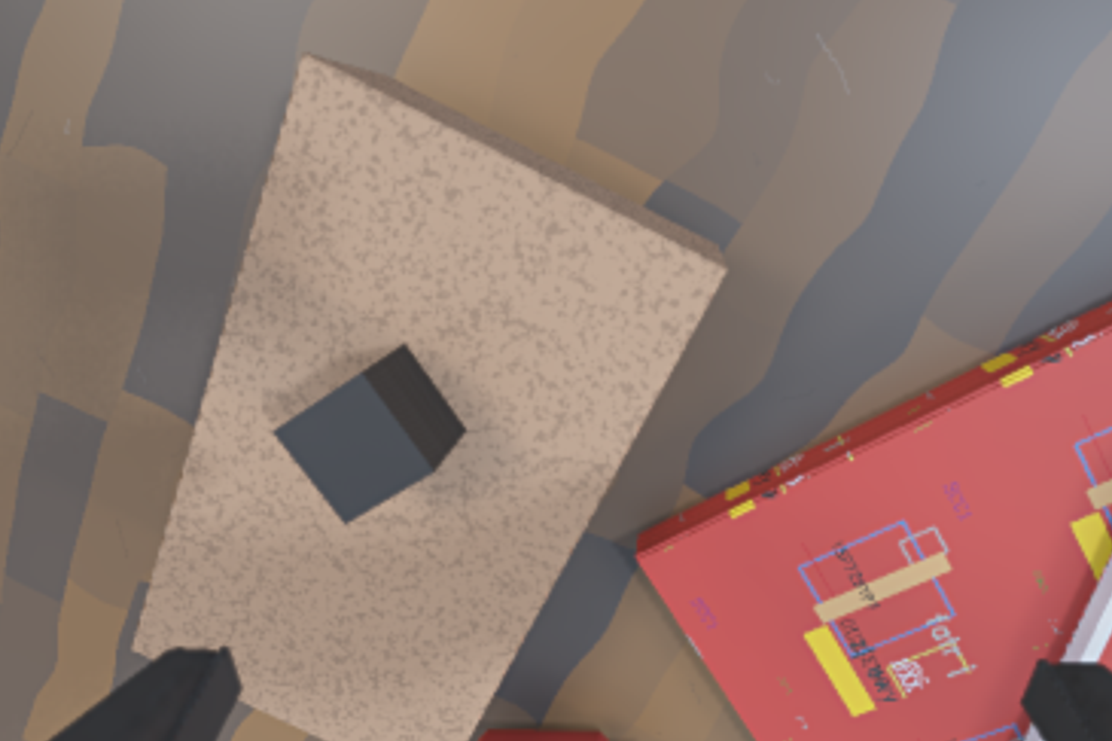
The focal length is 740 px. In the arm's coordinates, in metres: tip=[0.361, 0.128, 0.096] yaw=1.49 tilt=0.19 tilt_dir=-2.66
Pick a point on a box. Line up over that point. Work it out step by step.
Box: pixel (507, 352)
Going straight down, the gripper lands at: (660, 365)
Error right in the image: about -0.032 m
Error up in the image: about 0.014 m
Image right, in the arm's axes = (cos(yaw), sin(yaw)) = (cos(1.49), sin(1.49)) = (0.081, 0.997)
Image up, in the arm's axes = (-sin(yaw), cos(yaw)) = (-0.997, 0.081)
Move = error right * image right + error up * image up = -0.032 * (0.081, 0.997) + 0.014 * (-0.997, 0.081) = (-0.017, -0.031) m
New position = tip + move = (0.361, 0.128) + (-0.017, -0.031) = (0.344, 0.097) m
Length of the move = sqrt((-0.017)^2 + (-0.031)^2) = 0.035 m
Lined up before moving (within 0.02 m)? 0.035 >= 0.02, so no
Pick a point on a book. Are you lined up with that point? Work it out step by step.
Book: pixel (1025, 501)
Going straight down, the gripper lands at: (660, 365)
Error right in the image: about 0.097 m
Error up in the image: about -0.029 m
Image right, in the arm's axes = (cos(yaw), sin(yaw)) = (cos(1.49), sin(1.49)) = (0.081, 0.997)
Image up, in the arm's axes = (-sin(yaw), cos(yaw)) = (-0.997, 0.081)
Move = error right * image right + error up * image up = 0.097 * (0.081, 0.997) + (-0.029) * (-0.997, 0.081) = (0.037, 0.094) m
New position = tip + move = (0.361, 0.128) + (0.037, 0.094) = (0.398, 0.222) m
Length of the move = sqrt(0.037^2 + 0.094^2) = 0.101 m
Lined up (within 0.02 m)? 0.101 >= 0.02, so no
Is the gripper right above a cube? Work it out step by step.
Cube: pixel (373, 434)
Going straight down, the gripper lands at: (660, 365)
Error right in the image: about -0.054 m
Error up in the image: about 0.004 m
Image right, in the arm's axes = (cos(yaw), sin(yaw)) = (cos(1.49), sin(1.49)) = (0.081, 0.997)
Image up, in the arm's axes = (-sin(yaw), cos(yaw)) = (-0.997, 0.081)
Move = error right * image right + error up * image up = -0.054 * (0.081, 0.997) + 0.004 * (-0.997, 0.081) = (-0.008, -0.054) m
New position = tip + move = (0.361, 0.128) + (-0.008, -0.054) = (0.353, 0.074) m
Length of the move = sqrt((-0.008)^2 + (-0.054)^2) = 0.055 m
Lined up (within 0.02 m)? 0.055 >= 0.02, so no
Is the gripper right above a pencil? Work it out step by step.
Pencil: pixel (1101, 611)
Going straight down, the gripper lands at: (660, 365)
Error right in the image: about 0.118 m
Error up in the image: about -0.057 m
Image right, in the arm's axes = (cos(yaw), sin(yaw)) = (cos(1.49), sin(1.49)) = (0.081, 0.997)
Image up, in the arm's axes = (-sin(yaw), cos(yaw)) = (-0.997, 0.081)
Move = error right * image right + error up * image up = 0.118 * (0.081, 0.997) + (-0.057) * (-0.997, 0.081) = (0.066, 0.113) m
New position = tip + move = (0.361, 0.128) + (0.066, 0.113) = (0.427, 0.241) m
Length of the move = sqrt(0.066^2 + 0.113^2) = 0.131 m
Lined up (within 0.02 m)? 0.131 >= 0.02, so no
